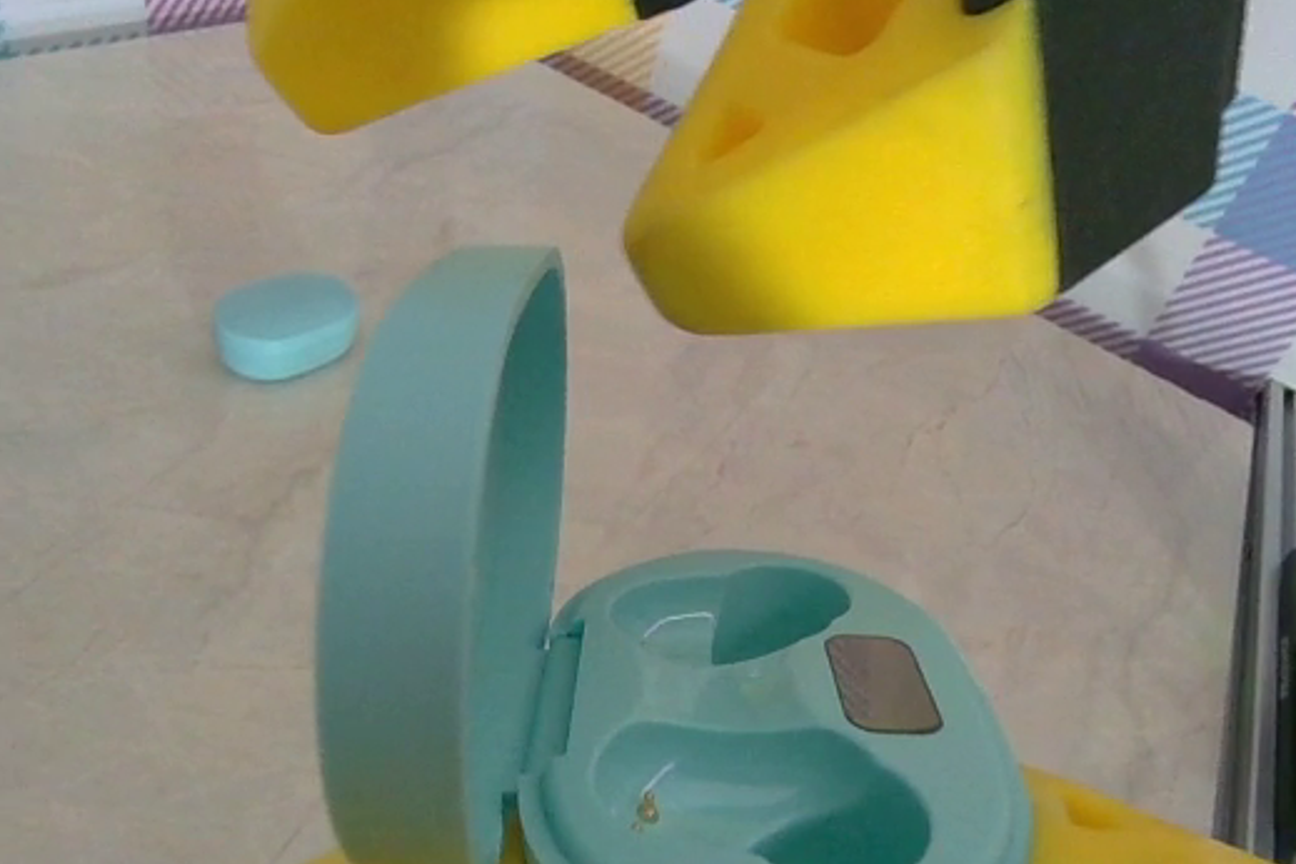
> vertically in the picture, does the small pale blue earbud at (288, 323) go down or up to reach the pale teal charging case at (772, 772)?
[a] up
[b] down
[b]
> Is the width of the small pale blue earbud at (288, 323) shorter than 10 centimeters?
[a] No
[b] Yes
[b]
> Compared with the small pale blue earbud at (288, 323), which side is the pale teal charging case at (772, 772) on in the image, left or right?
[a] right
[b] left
[a]
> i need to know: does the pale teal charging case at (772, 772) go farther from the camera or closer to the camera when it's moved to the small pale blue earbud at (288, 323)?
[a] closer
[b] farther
[b]
